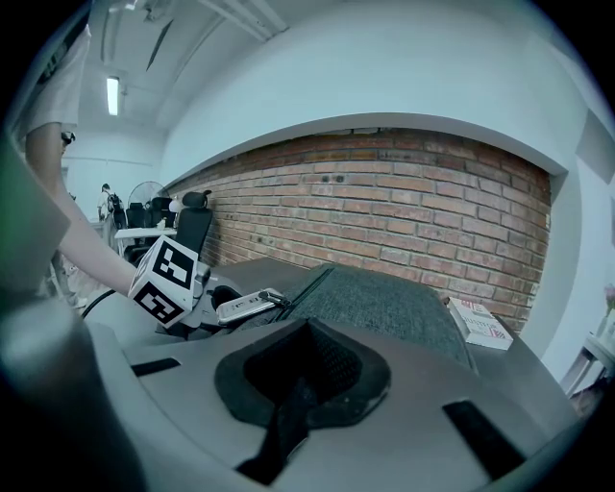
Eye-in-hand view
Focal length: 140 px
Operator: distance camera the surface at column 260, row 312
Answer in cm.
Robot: 12.8 centimetres
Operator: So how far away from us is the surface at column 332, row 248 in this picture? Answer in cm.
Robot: 66.0 centimetres
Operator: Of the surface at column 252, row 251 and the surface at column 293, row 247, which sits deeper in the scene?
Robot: The surface at column 252, row 251
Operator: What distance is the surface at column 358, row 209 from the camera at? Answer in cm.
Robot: 58.6 centimetres
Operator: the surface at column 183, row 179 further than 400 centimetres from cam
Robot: No
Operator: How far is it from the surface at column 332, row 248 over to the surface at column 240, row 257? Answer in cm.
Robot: 69.1 centimetres
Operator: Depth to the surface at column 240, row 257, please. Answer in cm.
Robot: 99.7 centimetres
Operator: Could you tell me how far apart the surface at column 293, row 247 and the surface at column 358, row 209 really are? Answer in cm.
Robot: 37.6 centimetres
